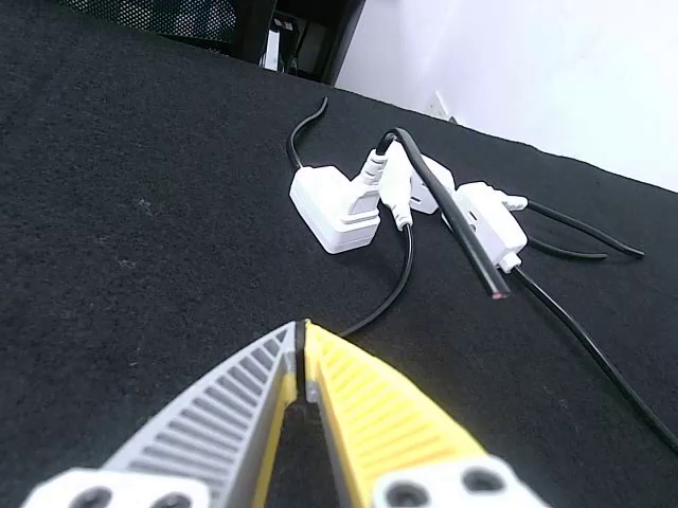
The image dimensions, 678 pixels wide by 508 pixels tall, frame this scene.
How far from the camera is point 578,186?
42.5 centimetres

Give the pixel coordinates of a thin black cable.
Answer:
(407, 259)

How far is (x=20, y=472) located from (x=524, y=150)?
0.435 metres

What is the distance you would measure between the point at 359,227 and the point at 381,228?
0.039 metres

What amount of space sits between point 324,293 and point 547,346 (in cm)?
12.6

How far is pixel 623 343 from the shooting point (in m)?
0.282

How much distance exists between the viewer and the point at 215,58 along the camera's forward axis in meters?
0.358

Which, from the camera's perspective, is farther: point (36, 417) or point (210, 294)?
point (210, 294)

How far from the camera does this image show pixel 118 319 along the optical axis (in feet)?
0.595

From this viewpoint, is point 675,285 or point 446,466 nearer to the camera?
point 446,466

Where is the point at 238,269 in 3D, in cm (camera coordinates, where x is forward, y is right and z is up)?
(21.9, -4.1, -0.9)

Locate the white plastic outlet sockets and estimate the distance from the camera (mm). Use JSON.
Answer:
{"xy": [333, 205], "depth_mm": 243}

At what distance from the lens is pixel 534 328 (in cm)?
26.3

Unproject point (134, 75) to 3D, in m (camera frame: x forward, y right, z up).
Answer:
(0.303, -0.122, 0.109)

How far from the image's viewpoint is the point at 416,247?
0.914ft

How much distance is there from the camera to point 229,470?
0.265ft

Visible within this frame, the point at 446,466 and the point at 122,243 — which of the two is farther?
the point at 122,243

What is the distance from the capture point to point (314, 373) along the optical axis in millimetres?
124
